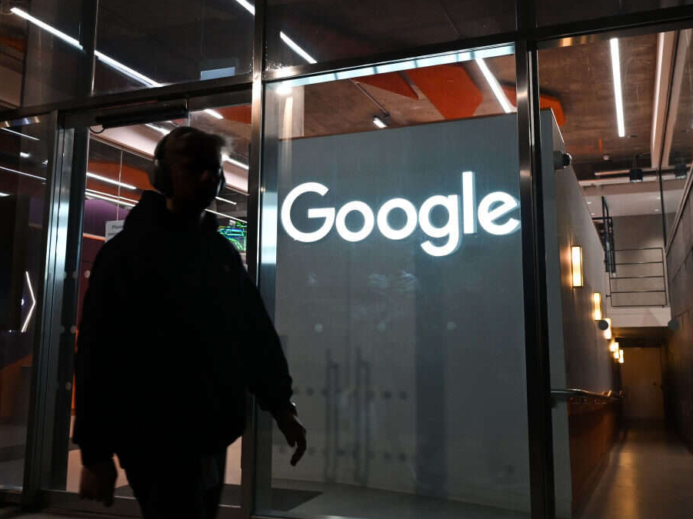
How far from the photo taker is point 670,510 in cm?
356

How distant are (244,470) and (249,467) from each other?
3cm

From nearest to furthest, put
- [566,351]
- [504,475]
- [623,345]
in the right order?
[504,475] < [566,351] < [623,345]

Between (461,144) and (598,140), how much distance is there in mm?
4100

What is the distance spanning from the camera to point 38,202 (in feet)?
14.4

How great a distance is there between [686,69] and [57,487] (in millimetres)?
4311

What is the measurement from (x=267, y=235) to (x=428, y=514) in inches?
65.6

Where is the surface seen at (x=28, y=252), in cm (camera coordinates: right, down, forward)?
(-207, -5, 437)

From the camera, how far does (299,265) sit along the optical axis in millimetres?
3657

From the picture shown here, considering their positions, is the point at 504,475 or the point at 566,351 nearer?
the point at 504,475

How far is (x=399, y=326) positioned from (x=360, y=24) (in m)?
1.65

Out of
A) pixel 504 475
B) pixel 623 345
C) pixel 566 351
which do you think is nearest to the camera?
pixel 504 475

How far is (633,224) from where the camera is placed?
10607 millimetres

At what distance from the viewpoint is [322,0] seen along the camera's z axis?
3.80m

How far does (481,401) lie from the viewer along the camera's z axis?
3259mm

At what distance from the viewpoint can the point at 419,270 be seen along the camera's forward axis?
11.3 feet

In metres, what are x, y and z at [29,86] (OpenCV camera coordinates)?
(-2.11, -1.15, 4.47)

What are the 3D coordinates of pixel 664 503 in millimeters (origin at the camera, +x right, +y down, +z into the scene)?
(1822, 1395, 3828)

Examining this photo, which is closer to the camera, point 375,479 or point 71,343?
point 375,479

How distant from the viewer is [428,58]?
3.51m

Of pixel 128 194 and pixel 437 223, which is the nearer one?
pixel 437 223

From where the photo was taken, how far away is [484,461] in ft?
10.5

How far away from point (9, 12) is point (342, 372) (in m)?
3.33
